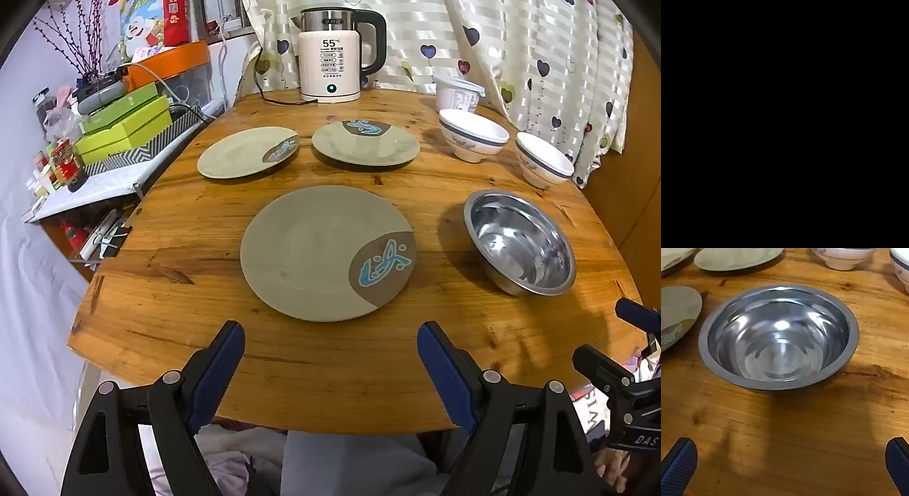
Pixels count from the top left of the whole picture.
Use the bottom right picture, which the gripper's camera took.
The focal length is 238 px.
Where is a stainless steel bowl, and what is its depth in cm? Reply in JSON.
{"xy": [778, 336], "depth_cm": 22.8}
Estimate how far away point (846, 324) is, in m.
0.190
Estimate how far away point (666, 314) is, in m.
0.270
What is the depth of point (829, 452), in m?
0.160
